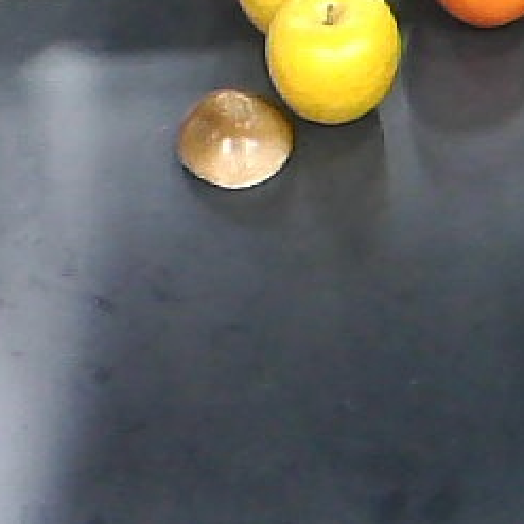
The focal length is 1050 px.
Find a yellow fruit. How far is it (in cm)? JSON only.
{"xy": [334, 45], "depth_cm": 60.6}
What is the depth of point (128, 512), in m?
0.509
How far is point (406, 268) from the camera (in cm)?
58.5
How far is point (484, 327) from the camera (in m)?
0.558
